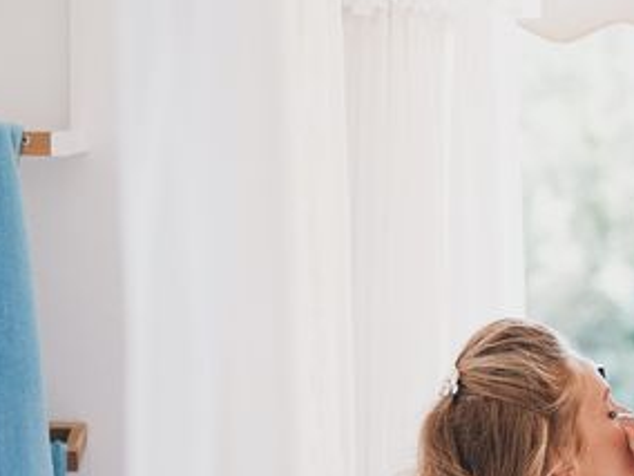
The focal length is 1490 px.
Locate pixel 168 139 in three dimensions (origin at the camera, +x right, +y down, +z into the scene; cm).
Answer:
(-13, -9, 133)

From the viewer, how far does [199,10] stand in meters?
1.26

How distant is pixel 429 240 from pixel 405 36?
246 mm

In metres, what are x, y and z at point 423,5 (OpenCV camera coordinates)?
(0.13, -0.28, 1.80)

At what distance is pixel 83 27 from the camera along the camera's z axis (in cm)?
185

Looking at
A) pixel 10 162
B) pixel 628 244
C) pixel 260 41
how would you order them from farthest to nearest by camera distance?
pixel 628 244
pixel 10 162
pixel 260 41

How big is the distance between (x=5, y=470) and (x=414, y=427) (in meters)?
0.49

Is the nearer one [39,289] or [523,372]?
[523,372]

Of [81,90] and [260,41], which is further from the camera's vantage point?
[81,90]

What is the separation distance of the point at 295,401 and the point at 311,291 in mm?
109

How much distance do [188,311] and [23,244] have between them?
1.70 feet

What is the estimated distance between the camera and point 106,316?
74.7 inches

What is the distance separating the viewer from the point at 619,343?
2.21 meters

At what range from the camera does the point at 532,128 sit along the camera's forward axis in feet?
7.23

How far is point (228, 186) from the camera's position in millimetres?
1250

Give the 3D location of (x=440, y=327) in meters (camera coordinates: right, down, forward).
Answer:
(0.15, 0.11, 1.81)

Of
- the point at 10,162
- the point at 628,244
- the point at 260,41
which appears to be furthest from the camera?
the point at 628,244

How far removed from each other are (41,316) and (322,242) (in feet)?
1.99

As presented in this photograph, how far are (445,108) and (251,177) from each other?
2.07 feet

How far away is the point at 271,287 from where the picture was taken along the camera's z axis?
1247 mm

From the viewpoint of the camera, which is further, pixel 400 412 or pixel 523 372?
pixel 400 412

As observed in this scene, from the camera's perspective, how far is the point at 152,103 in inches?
53.2

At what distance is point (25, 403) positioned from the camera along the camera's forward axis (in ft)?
5.69
